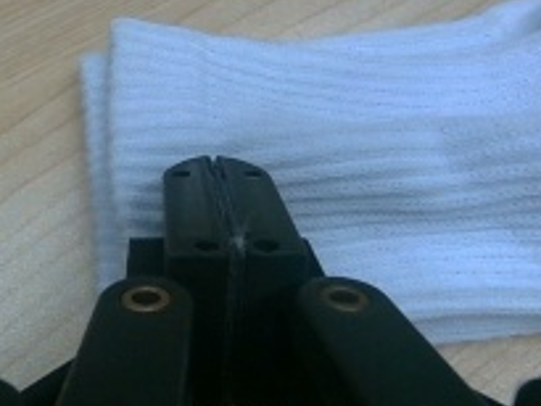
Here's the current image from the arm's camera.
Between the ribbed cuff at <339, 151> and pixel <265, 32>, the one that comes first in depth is the ribbed cuff at <339, 151>.
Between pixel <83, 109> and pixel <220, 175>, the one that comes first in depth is pixel <220, 175>.
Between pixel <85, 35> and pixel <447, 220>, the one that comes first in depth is pixel <447, 220>.
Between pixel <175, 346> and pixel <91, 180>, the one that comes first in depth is pixel <175, 346>.
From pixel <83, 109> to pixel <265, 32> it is 2 in.
